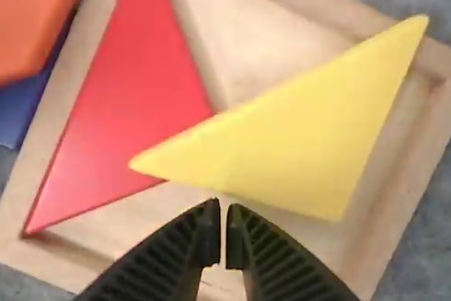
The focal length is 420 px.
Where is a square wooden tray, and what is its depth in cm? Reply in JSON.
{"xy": [14, 254], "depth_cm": 13.8}
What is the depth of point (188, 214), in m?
0.12
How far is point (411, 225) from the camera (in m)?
0.15
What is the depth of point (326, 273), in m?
0.10
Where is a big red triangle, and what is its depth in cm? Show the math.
Location: (123, 131)
Edge pixels: (83, 86), (185, 128)
Size in pixels = sqrt((185 - 83)^2 + (128 - 86)^2) = 110 px
Real size: about 3.6 cm
Distance from the camera = focal length * real size / size in pixels = 420 * 3.6 / 110 = 13.7 cm
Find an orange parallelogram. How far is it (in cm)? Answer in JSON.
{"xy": [4, 18], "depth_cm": 12.4}
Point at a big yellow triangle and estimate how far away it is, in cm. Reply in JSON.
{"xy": [299, 144], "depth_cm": 14.1}
